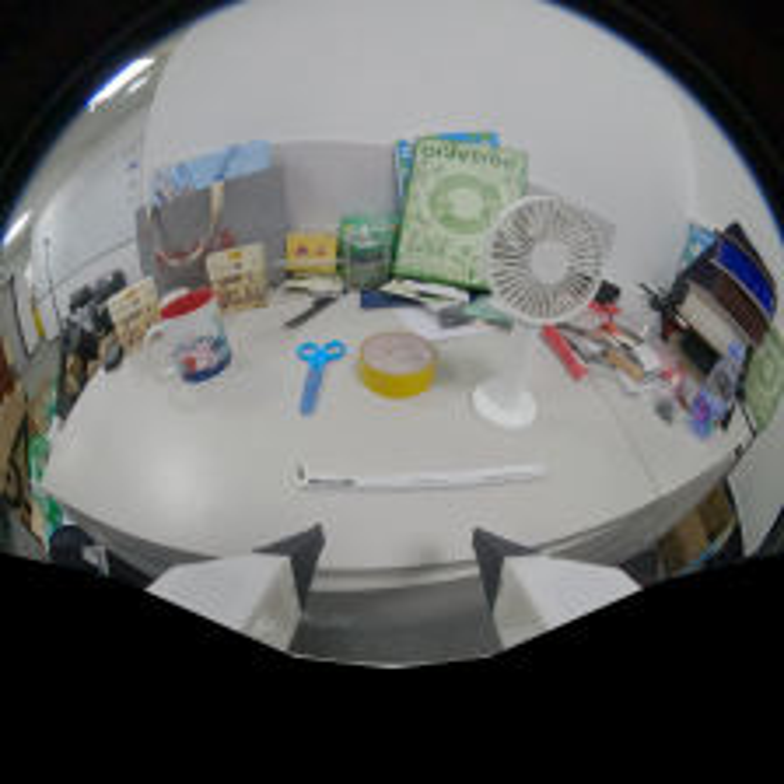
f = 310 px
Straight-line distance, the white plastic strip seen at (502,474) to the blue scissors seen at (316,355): 24.9 centimeters.
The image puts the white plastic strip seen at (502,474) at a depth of 23.9 centimeters.
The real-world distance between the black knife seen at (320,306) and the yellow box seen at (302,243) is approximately 14.1 centimeters.
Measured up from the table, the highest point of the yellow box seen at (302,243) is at 10.7 centimeters.
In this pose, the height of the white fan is 20.7 centimeters.
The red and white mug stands 9.2 centimeters high.
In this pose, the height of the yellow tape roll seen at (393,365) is 3.2 centimeters.
